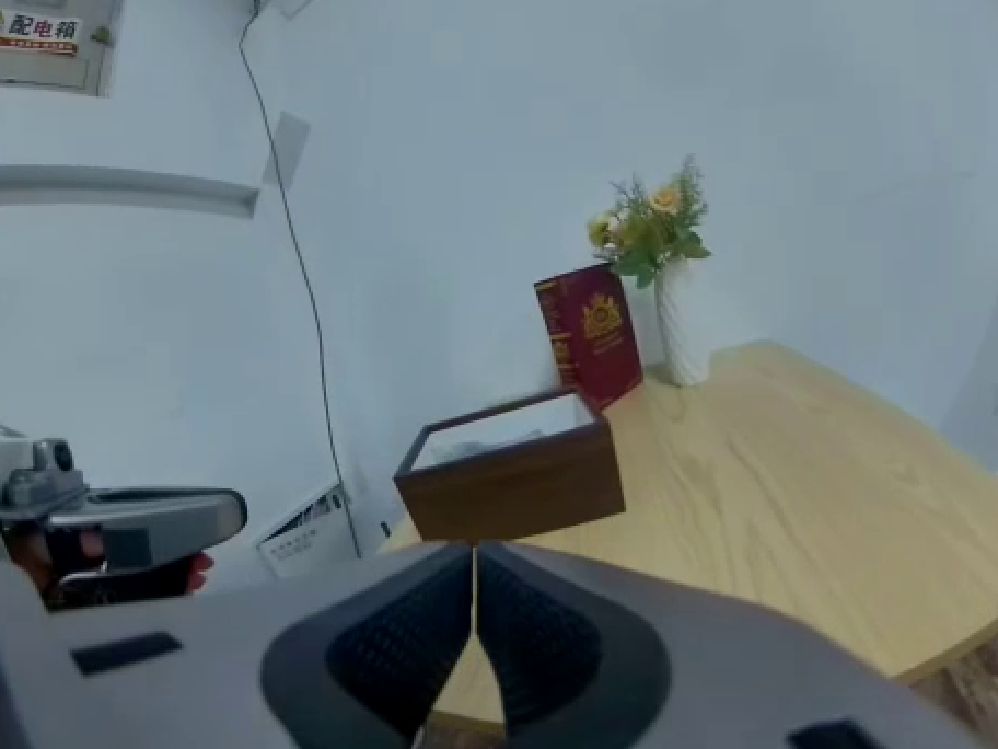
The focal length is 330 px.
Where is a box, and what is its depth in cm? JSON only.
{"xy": [511, 469], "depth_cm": 28.2}
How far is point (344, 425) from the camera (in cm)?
89.9
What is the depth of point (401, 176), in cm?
69.2
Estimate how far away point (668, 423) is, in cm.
39.5
